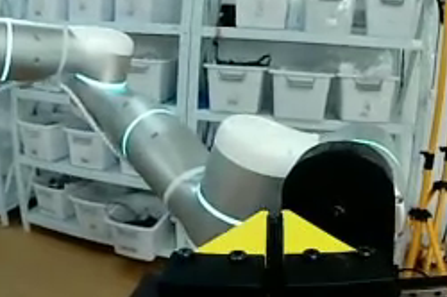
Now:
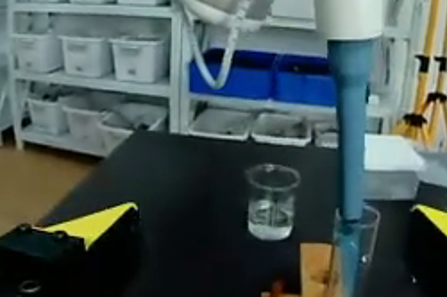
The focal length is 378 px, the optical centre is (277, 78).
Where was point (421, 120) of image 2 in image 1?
[425, 214]
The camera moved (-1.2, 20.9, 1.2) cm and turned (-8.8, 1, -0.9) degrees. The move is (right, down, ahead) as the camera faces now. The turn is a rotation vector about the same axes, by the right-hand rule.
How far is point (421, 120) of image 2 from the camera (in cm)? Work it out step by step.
Match in image 1: (425, 214)
Lens distortion: too large to triangulate
Depth ≈ 174.0 cm
